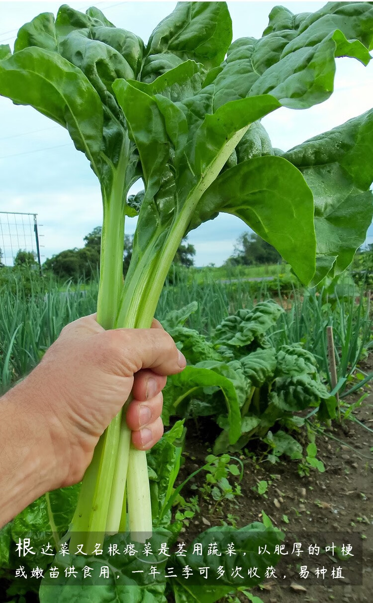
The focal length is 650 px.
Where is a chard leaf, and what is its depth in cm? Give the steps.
Position in the image: (268, 207)
Endpoints: (224, 172), (315, 246)
Apparent size = √((315 − 224)² + (246 − 172)²) = 117 px
Actual size ≈ 9.0 cm
Depth = focal length × actual size / apparent size = 650 × 9.0 / 117 = 50.0 cm
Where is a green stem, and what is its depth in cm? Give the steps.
Position in the image: (144, 313)
Endpoints: (132, 536), (237, 132)
Apparent size = √((237 − 132)² + (536 − 132)²) = 417 px
Actual size ≈ 33.8 cm
Depth = focal length × actual size / apparent size = 650 × 33.8 / 417 = 52.7 cm
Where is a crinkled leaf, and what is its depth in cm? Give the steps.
Position in the image: (145, 133)
Endpoints: (123, 79), (157, 190)
Apparent size = √((157 − 123)² + (190 − 79)²) = 116 px
Actual size ≈ 9.0 cm
Depth = focal length × actual size / apparent size = 650 × 9.0 / 116 = 50.4 cm
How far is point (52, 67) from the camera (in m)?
0.50
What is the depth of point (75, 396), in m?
0.50
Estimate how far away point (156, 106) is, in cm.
49.4
